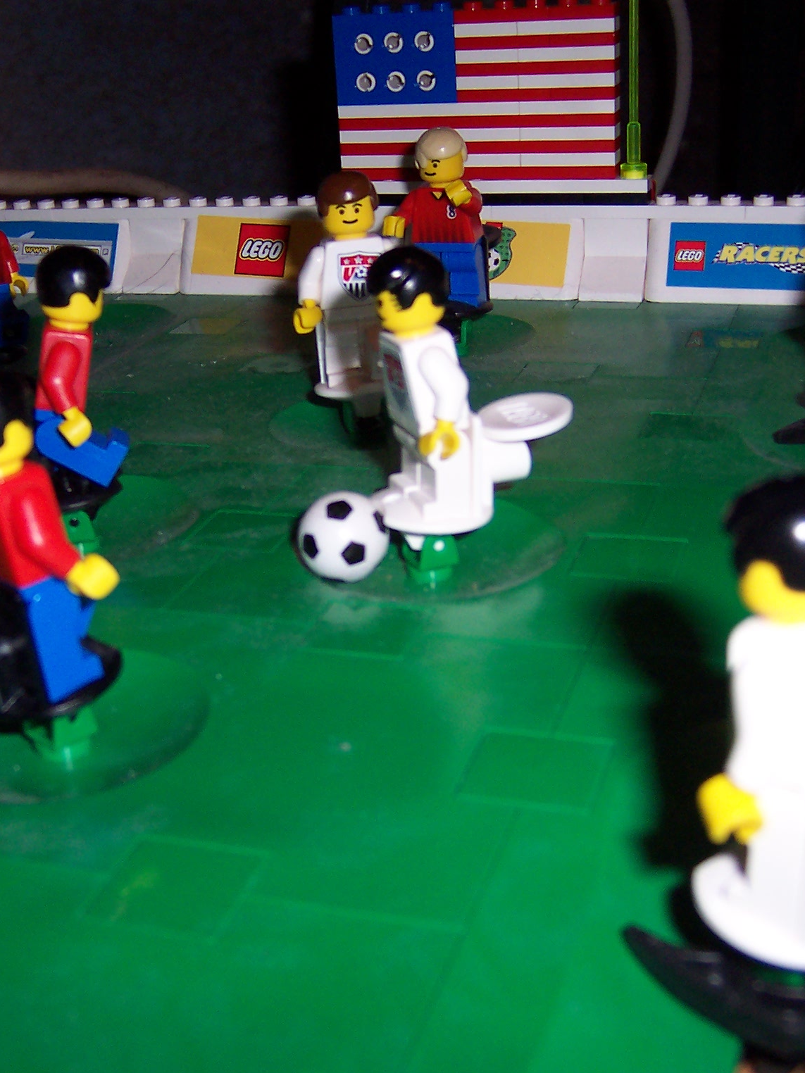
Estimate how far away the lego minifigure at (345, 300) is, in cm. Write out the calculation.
Opposite edges: (367, 177), (345, 418)
Real size ≈ 4.9 cm
Apparent size = √((367 - 345)² + (418 - 177)²) = 242 px
Focal length ≈ 1490 px
Depth = focal length · real size / apparent size = 1490 · 4.9 / 242 = 30.2 cm
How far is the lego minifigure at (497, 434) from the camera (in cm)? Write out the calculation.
Opposite edges: (419, 244), (419, 578)
Real size ≈ 5.1 cm
Apparent size = 578 - 244 = 334 px
Depth = focal length · real size / apparent size = 1490 · 5.1 / 334 = 22.8 cm
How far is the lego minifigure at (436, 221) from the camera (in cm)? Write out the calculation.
Opposite edges: (437, 127), (461, 317)
Real size ≈ 4.6 cm
Apparent size = √((461 - 437)² + (317 - 127)²) = 192 px
Depth = focal length · real size / apparent size = 1490 · 4.6 / 192 = 35.7 cm
